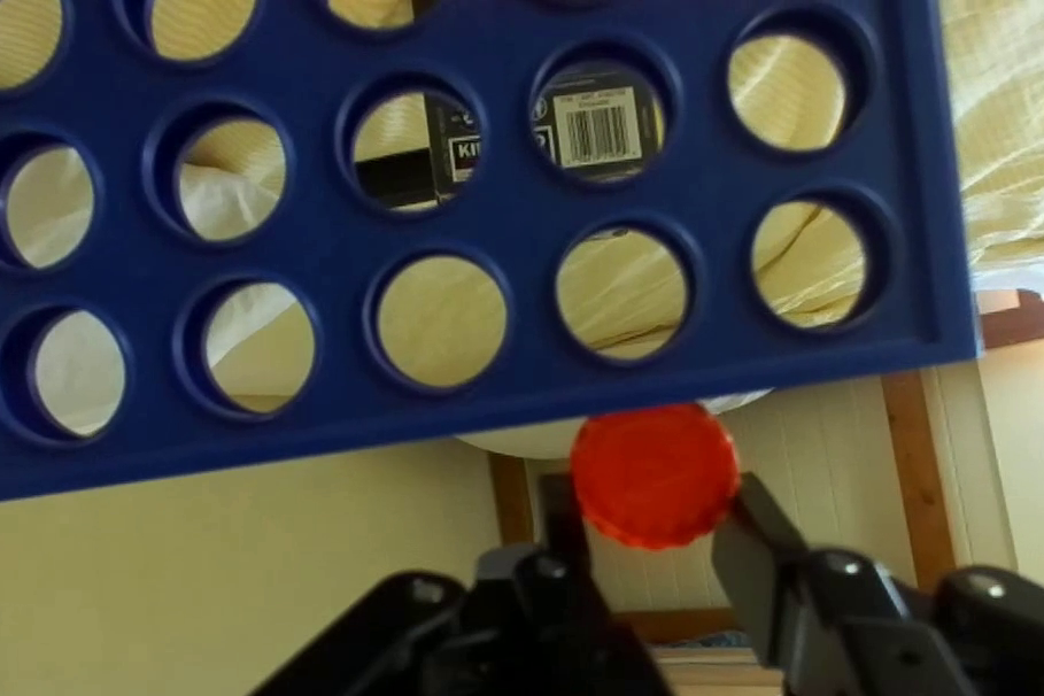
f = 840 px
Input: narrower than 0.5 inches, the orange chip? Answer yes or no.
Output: no
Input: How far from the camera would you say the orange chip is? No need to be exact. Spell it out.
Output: six inches
